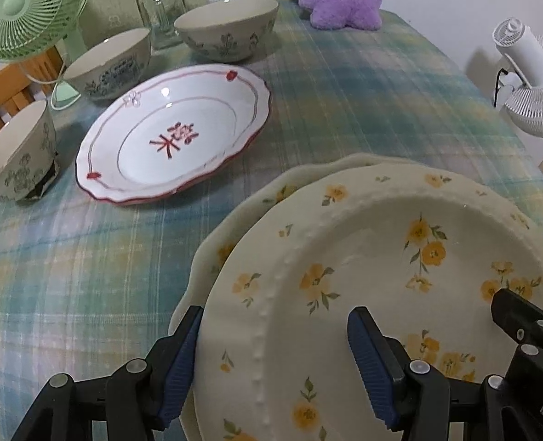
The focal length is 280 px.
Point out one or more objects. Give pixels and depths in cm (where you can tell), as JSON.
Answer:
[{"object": "glass jar", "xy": [157, 8]}, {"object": "plaid tablecloth", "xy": [367, 99], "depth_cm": 25.4}]

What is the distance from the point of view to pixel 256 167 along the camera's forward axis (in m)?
0.214

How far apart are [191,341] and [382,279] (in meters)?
0.096

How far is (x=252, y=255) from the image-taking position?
12.1 centimetres

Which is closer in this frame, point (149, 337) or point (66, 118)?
point (149, 337)

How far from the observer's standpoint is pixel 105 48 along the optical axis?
293mm

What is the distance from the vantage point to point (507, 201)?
129 mm

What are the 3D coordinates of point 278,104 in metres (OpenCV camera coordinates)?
(0.006, -0.111, 0.256)

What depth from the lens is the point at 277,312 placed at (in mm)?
109

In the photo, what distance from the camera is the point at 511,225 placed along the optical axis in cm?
12.0

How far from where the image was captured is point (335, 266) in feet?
0.433

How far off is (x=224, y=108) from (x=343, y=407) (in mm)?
247

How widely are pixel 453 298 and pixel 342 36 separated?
0.387 metres

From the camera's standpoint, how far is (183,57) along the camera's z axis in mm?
349

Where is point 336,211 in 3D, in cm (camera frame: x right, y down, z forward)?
(3.1, -0.4, 13.4)

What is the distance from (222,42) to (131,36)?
15.5cm

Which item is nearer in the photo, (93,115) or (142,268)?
(142,268)

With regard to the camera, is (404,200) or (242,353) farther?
(404,200)
